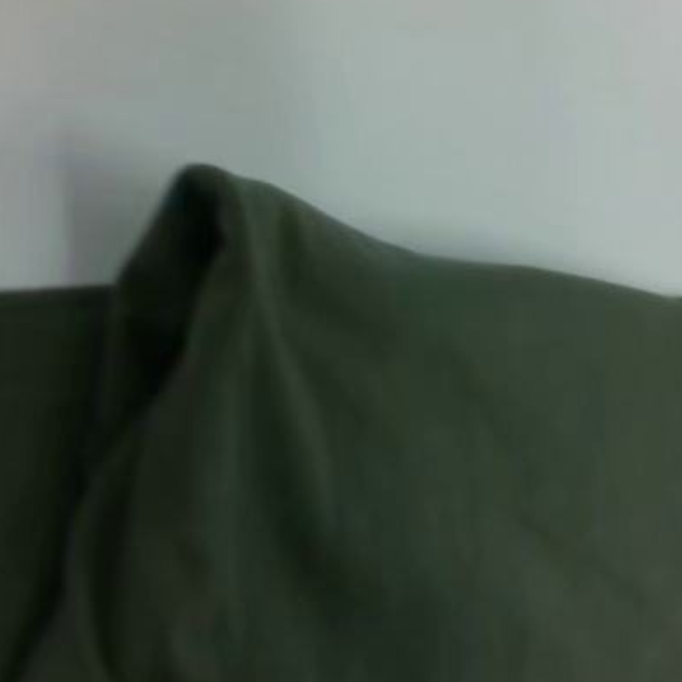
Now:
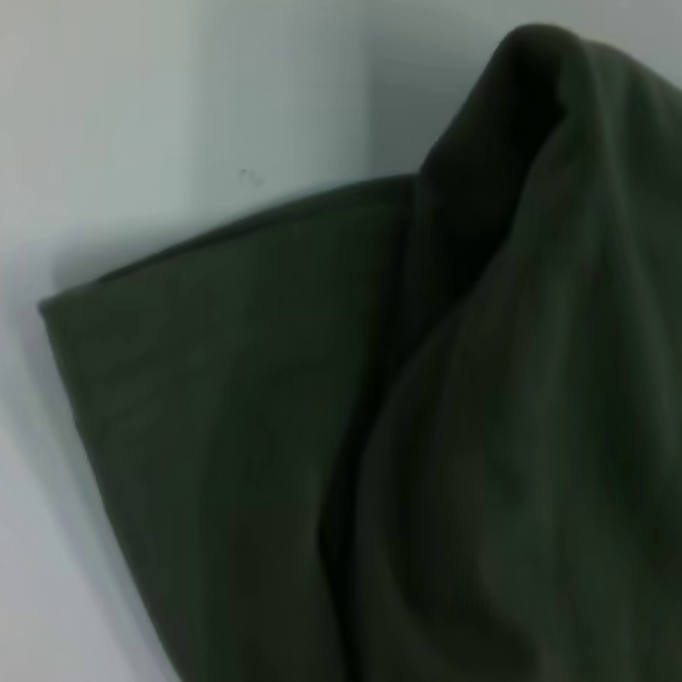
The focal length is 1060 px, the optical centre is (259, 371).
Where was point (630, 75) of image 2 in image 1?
[282, 209]
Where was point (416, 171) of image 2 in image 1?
[111, 283]
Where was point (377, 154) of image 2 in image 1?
[76, 264]
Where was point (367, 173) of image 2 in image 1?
[65, 285]
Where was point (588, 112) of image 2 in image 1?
[242, 240]
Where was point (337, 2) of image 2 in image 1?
[36, 134]
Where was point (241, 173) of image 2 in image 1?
out of view
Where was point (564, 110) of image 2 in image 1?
[224, 238]
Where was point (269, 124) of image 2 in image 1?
out of view
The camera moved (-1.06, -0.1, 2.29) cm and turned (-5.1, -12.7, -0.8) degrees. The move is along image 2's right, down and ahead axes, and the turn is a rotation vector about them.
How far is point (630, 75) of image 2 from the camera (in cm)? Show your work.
Same point in image 1: (282, 209)
Lens distortion: small
With the camera's turn undone = (282, 209) rotated by (5.1, 12.7, 0.8) degrees = (528, 106)
Parallax in x = 528 - 630 = -102 px
Pixels from centre = 528 - 259 = 269 px
Depth = (focal length × move right - pixels from centre × move ahead) / parallax = (1060 × (-1.06) - 269 × 2.29) / (-102) = (-1123.6 - 616.01) / (-102) = -1739.61 / (-102) = 17.1 cm
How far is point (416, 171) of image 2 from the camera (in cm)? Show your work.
Same point in image 1: (111, 283)
Lens distortion: small
With the camera's turn undone = (111, 283) rotated by (5.1, 12.7, 0.8) degrees = (349, 187)
Parallax in x = 349 - 416 = -67 px
Pixels from centre = 349 - 259 = 90 px
Depth = (focal length × move right - pixels from centre × move ahead) / parallax = (1060 × (-1.06) - 90 × 2.29) / (-67) = (-1123.6 - 206.1) / (-67) = -1329.7 / (-67) = 19.8 cm
